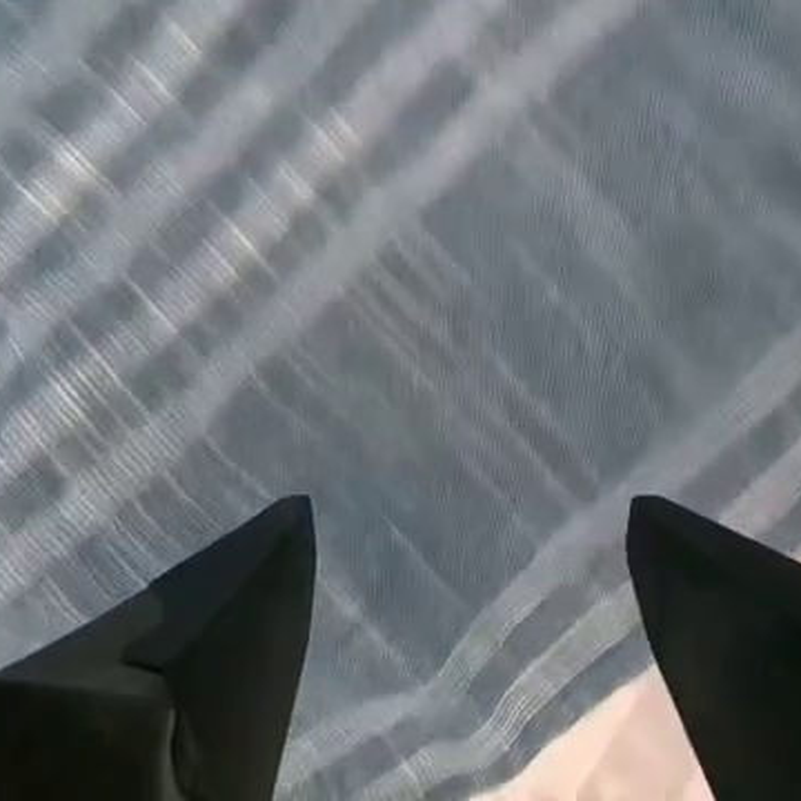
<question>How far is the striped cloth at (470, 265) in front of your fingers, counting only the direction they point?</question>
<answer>1.8 inches</answer>
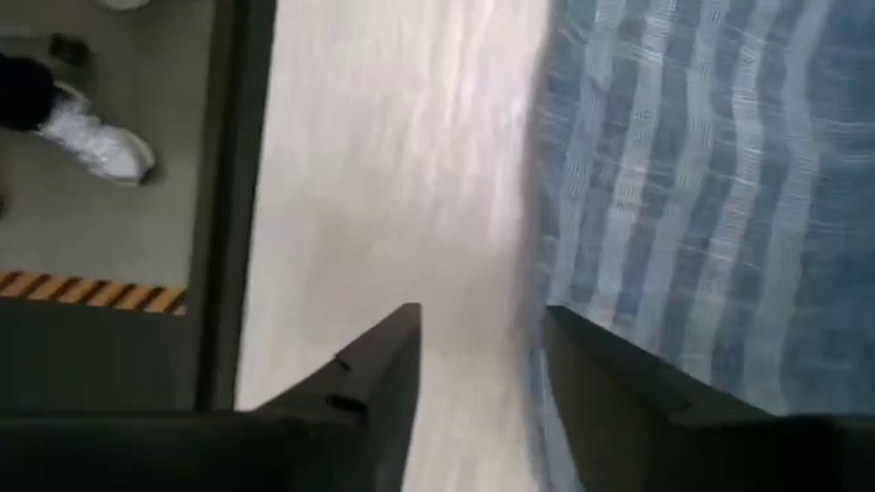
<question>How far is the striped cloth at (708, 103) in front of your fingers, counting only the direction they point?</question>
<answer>2.0 inches</answer>
